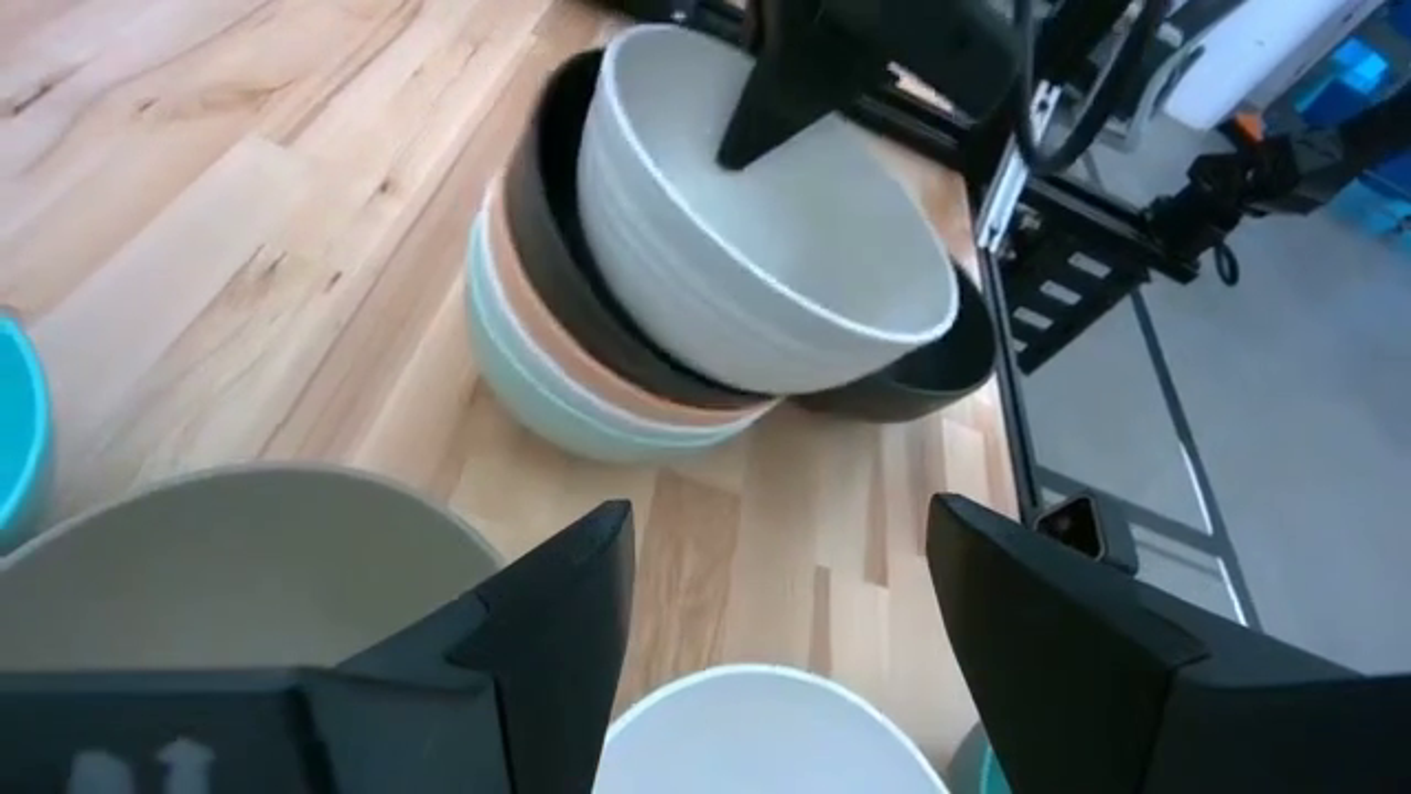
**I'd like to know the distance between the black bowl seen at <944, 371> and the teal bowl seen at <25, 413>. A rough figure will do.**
0.41 m

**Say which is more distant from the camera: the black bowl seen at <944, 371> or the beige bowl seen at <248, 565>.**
The black bowl

